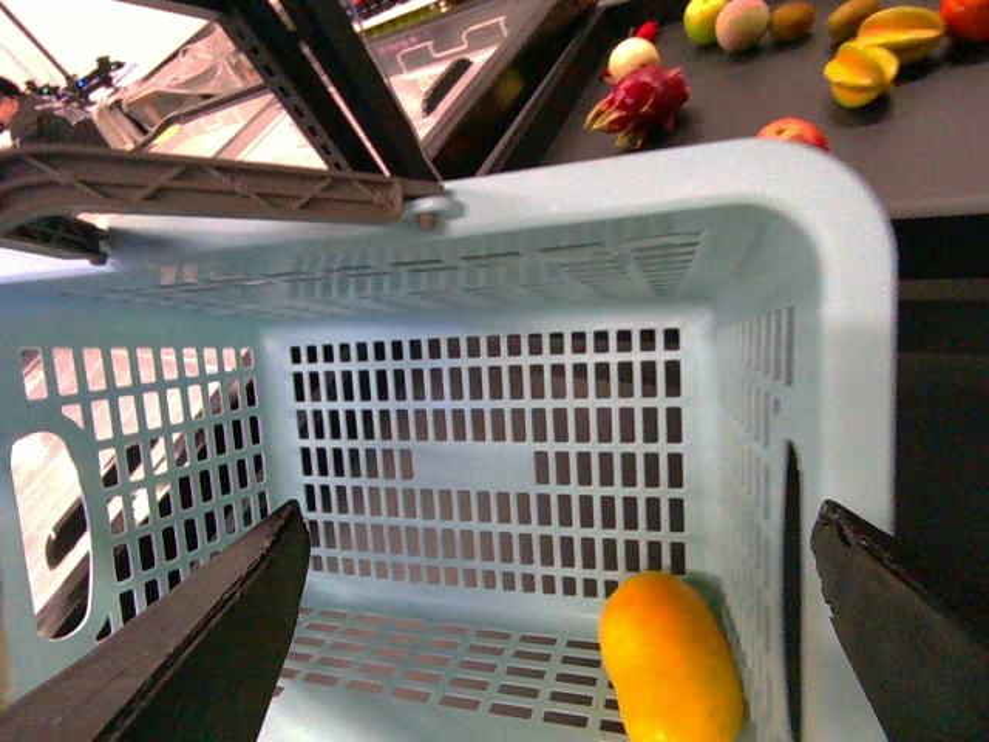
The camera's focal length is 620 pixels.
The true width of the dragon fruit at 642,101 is 0.116 m.
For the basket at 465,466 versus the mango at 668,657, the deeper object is the basket.
